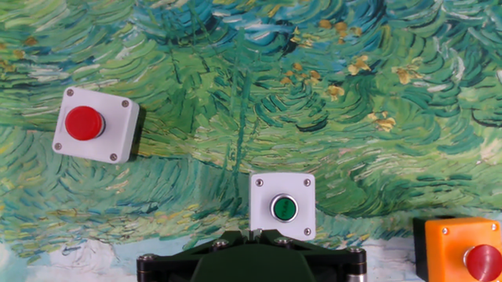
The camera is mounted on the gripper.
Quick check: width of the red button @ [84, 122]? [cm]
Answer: 3.6 cm
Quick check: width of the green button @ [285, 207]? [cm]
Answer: 2.3 cm
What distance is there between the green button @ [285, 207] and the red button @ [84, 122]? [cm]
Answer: 22.1 cm
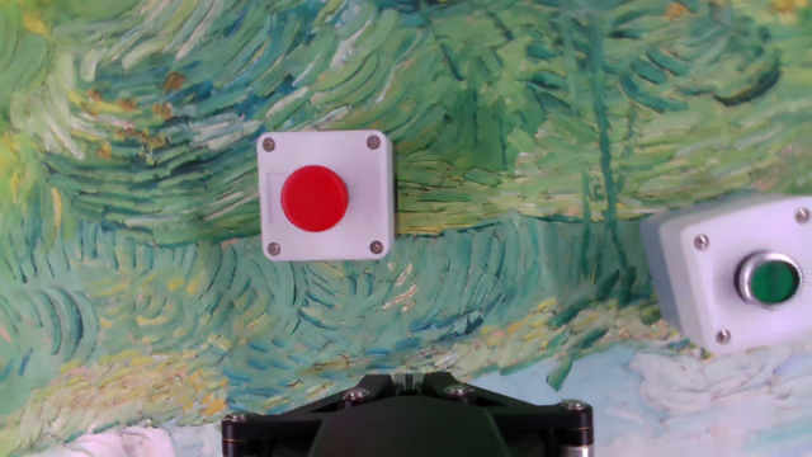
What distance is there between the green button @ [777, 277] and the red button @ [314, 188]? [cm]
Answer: 23.9 cm
